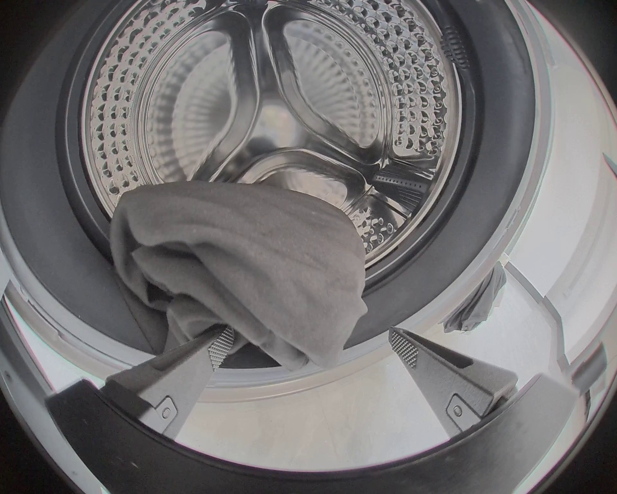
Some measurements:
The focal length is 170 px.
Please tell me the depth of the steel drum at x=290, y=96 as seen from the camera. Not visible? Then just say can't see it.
21.7 cm
